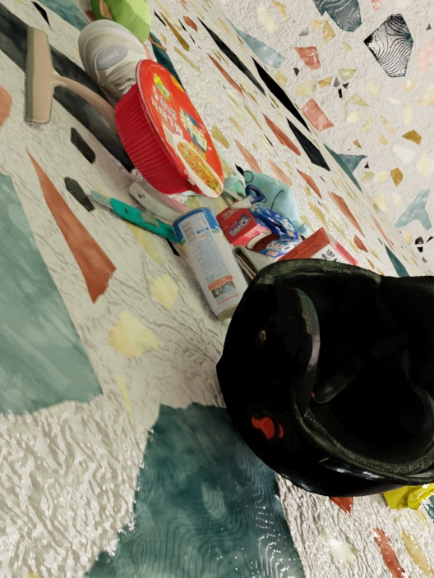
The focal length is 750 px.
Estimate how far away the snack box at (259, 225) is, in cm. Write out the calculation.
Opposite edges: (221, 211), (292, 249)
Real size across the view ≈ 13.2 cm
Size in the image = √((292 − 221)² + (249 − 211)²) = 81 px
Distance = focal length × real size ÷ size in the image = 750 × 13.2 ÷ 81 = 122.2 cm
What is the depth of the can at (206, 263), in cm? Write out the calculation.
Opposite edges: (181, 215), (231, 316)
Real size across the view ≈ 13.8 cm
Size in the image = √((231 − 181)² + (316 − 215)²) = 113 px
Distance = focal length × real size ÷ size in the image = 750 × 13.8 ÷ 113 = 91.6 cm
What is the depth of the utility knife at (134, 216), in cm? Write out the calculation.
Opposite edges: (88, 195), (178, 237)
Real size across the view ≈ 11.7 cm
Size in the image = √((178 − 88)² + (237 − 195)²) = 99 px
Distance = focal length × real size ÷ size in the image = 750 × 11.7 ÷ 99 = 88.6 cm
